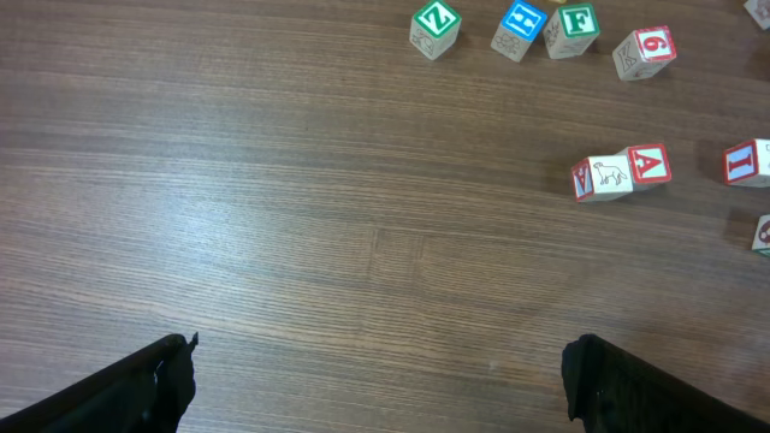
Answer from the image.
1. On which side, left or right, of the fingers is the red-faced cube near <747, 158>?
For the red-faced cube near <747, 158>, it's right.
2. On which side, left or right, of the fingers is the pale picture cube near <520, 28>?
For the pale picture cube near <520, 28>, it's right.
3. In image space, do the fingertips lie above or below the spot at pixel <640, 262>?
The fingertips appear below the spot at pixel <640, 262> in the 2D image.
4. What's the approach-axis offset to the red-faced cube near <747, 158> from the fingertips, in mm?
Roughly 223 millimeters ahead of the tips.
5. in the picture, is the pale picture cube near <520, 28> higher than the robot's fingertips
Yes.
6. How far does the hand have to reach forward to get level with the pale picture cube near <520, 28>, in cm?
Something like 28.5 centimeters.
